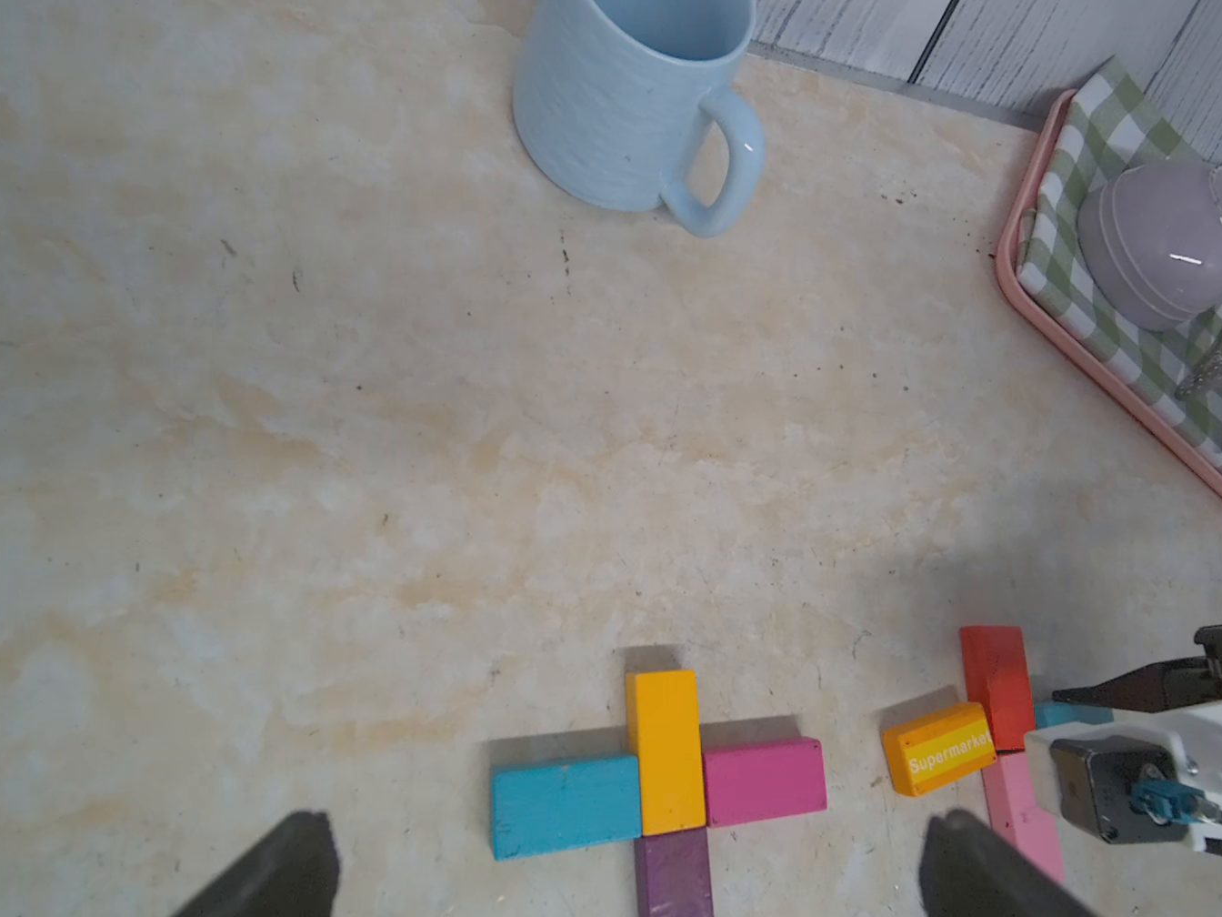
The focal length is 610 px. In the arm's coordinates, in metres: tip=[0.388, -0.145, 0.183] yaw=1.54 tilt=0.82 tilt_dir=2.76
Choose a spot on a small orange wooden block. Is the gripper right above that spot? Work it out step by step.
Small orange wooden block: pixel (938, 749)
Where the gripper would land: (466, 728)
Offset right in the image ≈ 0.227 m
Offset up in the image ≈ -0.015 m
Image right, in the arm's axes = (cos(yaw), sin(yaw)) = (cos(1.54), sin(1.54)) = (0.031, 1.000)
Image up, in the arm's axes = (-sin(yaw), cos(yaw)) = (-1.000, 0.031)
Move = offset right × image right + offset up × image up = 0.227 × (0.031, 1.000) + (-0.015) × (-1.000, 0.031) = (0.022, 0.227) m
Target = tip + move = (0.388, -0.145) + (0.022, 0.227) = (0.410, 0.082) m
Distance to move = √(0.022² + 0.227²) = 0.228 m
Lined up (within 0.02 m)? 0.228 ≥ 0.02, so no
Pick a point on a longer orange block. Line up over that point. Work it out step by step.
Longer orange block: pixel (659, 691)
Where the gripper would land: (466, 728)
Offset right in the image ≈ 0.080 m
Offset up in the image ≈ 0.012 m
Image right, in the arm's axes = (cos(yaw), sin(yaw)) = (cos(1.54), sin(1.54)) = (0.031, 1.000)
Image up, in the arm's axes = (-sin(yaw), cos(yaw)) = (-1.000, 0.031)
Move = offset right × image right + offset up × image up = 0.080 × (0.031, 1.000) + 0.012 × (-1.000, 0.031) = (-0.010, 0.080) m
Target = tip + move = (0.388, -0.145) + (-0.010, 0.080) = (0.378, -0.065) m
Distance to move = √((-0.010)² + 0.080²) = 0.081 m
Lined up to begin with (within 0.02 m)? 0.081 ≥ 0.02, so no
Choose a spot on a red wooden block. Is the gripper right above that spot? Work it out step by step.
Red wooden block: pixel (993, 646)
Where the gripper would land: (466, 728)
Offset right in the image ≈ 0.272 m
Offset up in the image ≈ 0.030 m
Image right, in the arm's axes = (cos(yaw), sin(yaw)) = (cos(1.54), sin(1.54)) = (0.031, 1.000)
Image up, in the arm's axes = (-sin(yaw), cos(yaw)) = (-1.000, 0.031)
Move = offset right × image right + offset up × image up = 0.272 × (0.031, 1.000) + 0.030 × (-1.000, 0.031) = (-0.022, 0.273) m
Target = tip + move = (0.388, -0.145) + (-0.022, 0.273) = (0.366, 0.128) m
Distance to move = √((-0.022)² + 0.273²) = 0.274 m
Lined up (within 0.02 m)? 0.274 ≥ 0.02, so no
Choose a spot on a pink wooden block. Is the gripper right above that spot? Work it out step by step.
Pink wooden block: pixel (763, 779)
Where the gripper would land: (466, 728)
Offset right in the image ≈ 0.128 m
Offset up in the image ≈ -0.023 m
Image right, in the arm's axes = (cos(yaw), sin(yaw)) = (cos(1.54), sin(1.54)) = (0.031, 1.000)
Image up, in the arm's axes = (-sin(yaw), cos(yaw)) = (-1.000, 0.031)
Move = offset right × image right + offset up × image up = 0.128 × (0.031, 1.000) + (-0.023) × (-1.000, 0.031) = (0.027, 0.127) m
Target = tip + move = (0.388, -0.145) + (0.027, 0.127) = (0.415, -0.018) m
Distance to move = √(0.027² + 0.127²) = 0.130 m
Lined up (within 0.02 m)? 0.130 ≥ 0.02, so no
